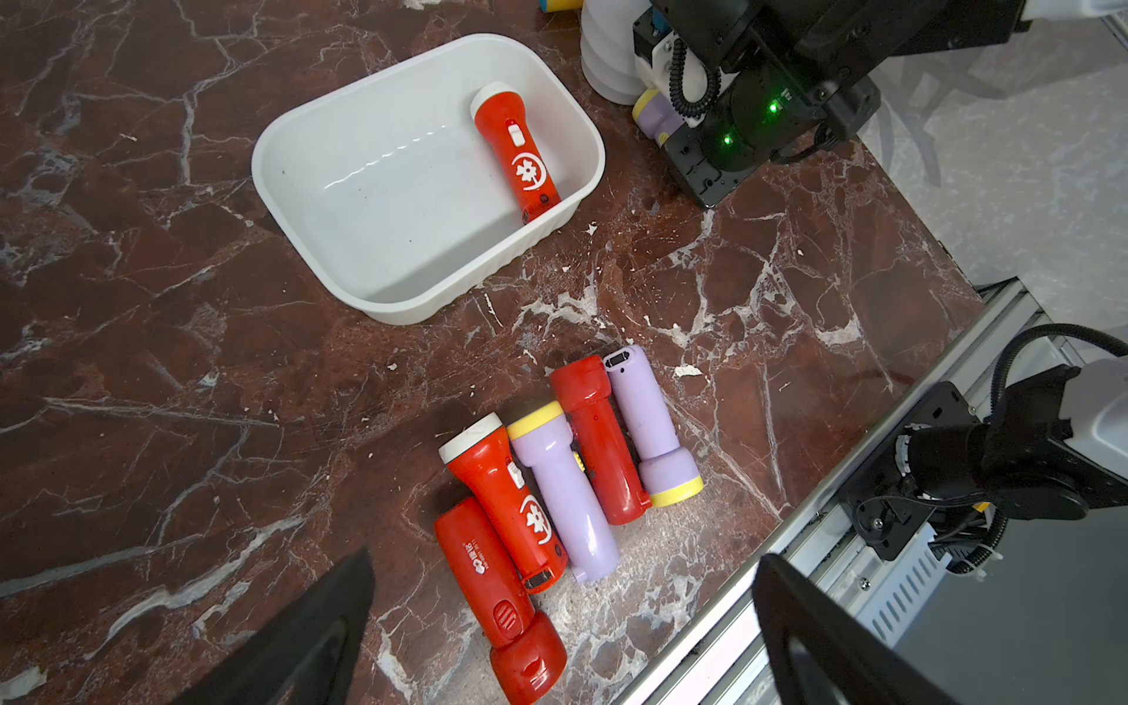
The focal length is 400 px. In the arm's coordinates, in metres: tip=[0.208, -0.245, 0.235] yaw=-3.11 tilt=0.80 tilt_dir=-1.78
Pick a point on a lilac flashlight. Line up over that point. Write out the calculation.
Lilac flashlight: at (667, 468)
Spot straight below the gripper: (495, 516)
Offset right in the picture ≈ 0.128 m
Offset up in the picture ≈ 0.030 m
Picture right, in the arm's axes = (cos(yaw), sin(yaw)) = (cos(-3.11), sin(-3.11)) = (-1.000, -0.032)
Picture up, in the arm's axes = (-sin(yaw), cos(yaw)) = (0.032, -1.000)
Move = offset right · picture right + offset up · picture up = 0.128 · (-1.000, -0.032) + 0.030 · (0.032, -1.000) = (-0.127, -0.034) m
New position = tip + move = (0.208, -0.245) + (-0.127, -0.034) = (0.081, -0.279) m
Distance to move = √((-0.127)² + (-0.034)²) = 0.131 m
Lined up before moving (within 0.02 m)? 0.131 ≥ 0.02, so no
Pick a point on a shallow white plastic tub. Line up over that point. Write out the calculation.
Shallow white plastic tub: at (382, 187)
Spot straight below the gripper: (495, 516)
Offset right in the picture ≈ -0.108 m
Offset up in the picture ≈ 0.253 m
Picture right, in the arm's axes = (cos(yaw), sin(yaw)) = (cos(-3.11), sin(-3.11)) = (-1.000, -0.032)
Picture up, in the arm's axes = (-sin(yaw), cos(yaw)) = (0.032, -1.000)
Move = offset right · picture right + offset up · picture up = -0.108 · (-1.000, -0.032) + 0.253 · (0.032, -1.000) = (0.116, -0.250) m
New position = tip + move = (0.208, -0.245) + (0.116, -0.250) = (0.324, -0.495) m
Distance to move = √(0.116² + (-0.250)²) = 0.276 m
Lined up before moving (within 0.02 m)? 0.276 ≥ 0.02, so no
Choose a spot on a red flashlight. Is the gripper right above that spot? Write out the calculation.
Red flashlight: at (581, 383)
Spot straight below the gripper: (495, 516)
Offset right in the picture ≈ 0.061 m
Offset up in the picture ≈ 0.089 m
Picture right, in the arm's axes = (cos(yaw), sin(yaw)) = (cos(-3.11), sin(-3.11)) = (-1.000, -0.032)
Picture up, in the arm's axes = (-sin(yaw), cos(yaw)) = (0.032, -1.000)
Move = offset right · picture right + offset up · picture up = 0.061 · (-1.000, -0.032) + 0.089 · (0.032, -1.000) = (-0.058, -0.091) m
New position = tip + move = (0.208, -0.245) + (-0.058, -0.091) = (0.150, -0.336) m
Distance to move = √((-0.058)² + (-0.091)²) = 0.108 m
Lined up (within 0.02 m)? 0.108 ≥ 0.02, so no
